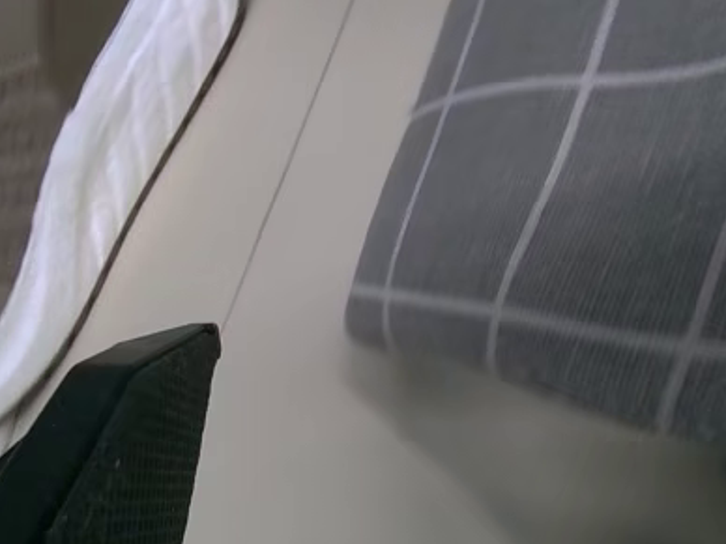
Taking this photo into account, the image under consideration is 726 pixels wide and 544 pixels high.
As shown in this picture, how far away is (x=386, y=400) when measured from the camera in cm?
14.3

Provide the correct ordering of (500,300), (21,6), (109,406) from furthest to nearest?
(21,6) > (500,300) > (109,406)

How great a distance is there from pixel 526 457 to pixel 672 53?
0.203 ft

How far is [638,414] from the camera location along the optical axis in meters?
0.078

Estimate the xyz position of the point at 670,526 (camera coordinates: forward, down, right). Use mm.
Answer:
(94, 34, 41)

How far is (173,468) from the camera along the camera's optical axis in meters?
0.085

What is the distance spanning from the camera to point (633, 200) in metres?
0.083

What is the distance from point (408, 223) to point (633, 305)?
5.4 cm

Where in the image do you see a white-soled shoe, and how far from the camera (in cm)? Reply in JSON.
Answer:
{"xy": [25, 200], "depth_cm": 28.7}

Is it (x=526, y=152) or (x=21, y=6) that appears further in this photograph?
(x=21, y=6)

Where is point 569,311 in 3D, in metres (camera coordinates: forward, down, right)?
(0.087, 0.005, 0.025)

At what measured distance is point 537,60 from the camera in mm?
111

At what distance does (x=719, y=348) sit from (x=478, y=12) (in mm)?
82

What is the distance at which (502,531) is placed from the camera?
11.2cm

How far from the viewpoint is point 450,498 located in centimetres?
12.2

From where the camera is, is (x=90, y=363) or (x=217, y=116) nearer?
(x=90, y=363)

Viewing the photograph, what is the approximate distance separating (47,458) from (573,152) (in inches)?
2.79

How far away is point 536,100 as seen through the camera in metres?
0.107
